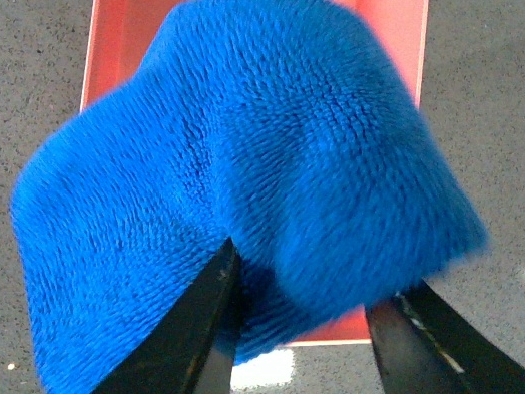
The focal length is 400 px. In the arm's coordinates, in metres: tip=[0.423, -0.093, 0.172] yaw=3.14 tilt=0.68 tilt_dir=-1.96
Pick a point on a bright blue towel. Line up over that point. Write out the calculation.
Bright blue towel: pixel (241, 183)
Spot straight below the gripper: (292, 247)
Error right in the image ≈ -0.015 m
Error up in the image ≈ 0.016 m
Image right, in the arm's axes = (cos(yaw), sin(yaw)) = (cos(3.14), sin(3.14)) = (-1.000, 0.002)
Image up, in the arm's axes = (-sin(yaw), cos(yaw)) = (-0.002, -1.000)
Move = error right × image right + error up × image up = -0.015 × (-1.000, 0.002) + 0.016 × (-0.002, -1.000) = (0.015, -0.016) m
New position = tip + move = (0.423, -0.093) + (0.015, -0.016) = (0.438, -0.109) m
Distance to move = √(0.015² + (-0.016)²) = 0.022 m
Lined up before moving (within 0.02 m)? 0.022 ≥ 0.02, so no
